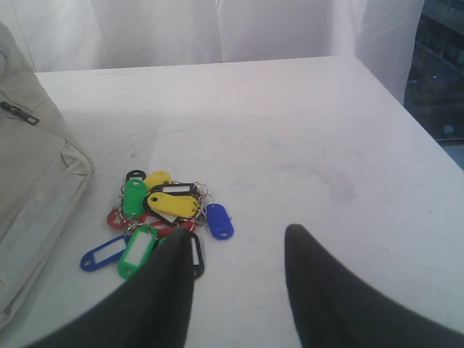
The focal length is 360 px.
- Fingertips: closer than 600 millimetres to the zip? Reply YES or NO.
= YES
